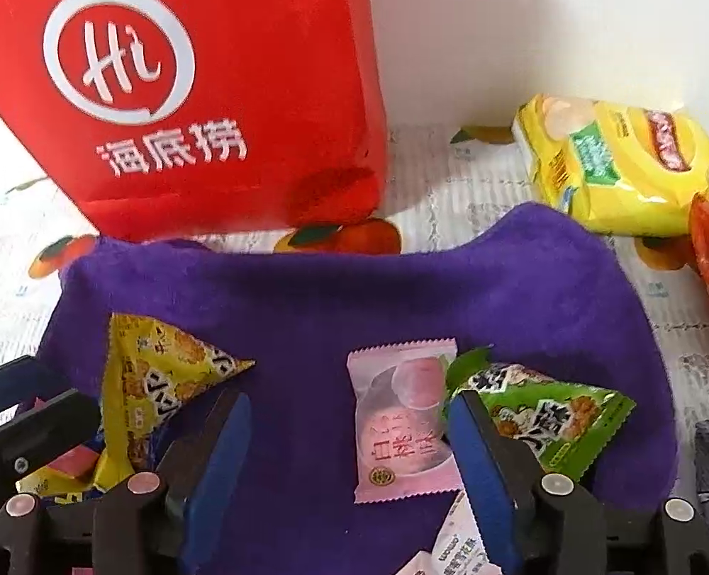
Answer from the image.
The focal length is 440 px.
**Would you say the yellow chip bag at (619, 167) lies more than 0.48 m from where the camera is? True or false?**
False.

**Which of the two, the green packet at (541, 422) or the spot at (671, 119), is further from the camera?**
The spot at (671, 119).

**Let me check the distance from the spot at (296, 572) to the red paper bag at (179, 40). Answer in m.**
0.248 m.

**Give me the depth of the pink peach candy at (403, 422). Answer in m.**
0.192 m.

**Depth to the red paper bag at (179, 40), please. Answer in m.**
0.158 m.

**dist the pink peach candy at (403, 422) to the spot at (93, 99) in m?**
0.226 m.

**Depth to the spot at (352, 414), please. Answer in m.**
0.211 m.

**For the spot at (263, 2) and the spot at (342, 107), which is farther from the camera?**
The spot at (342, 107).

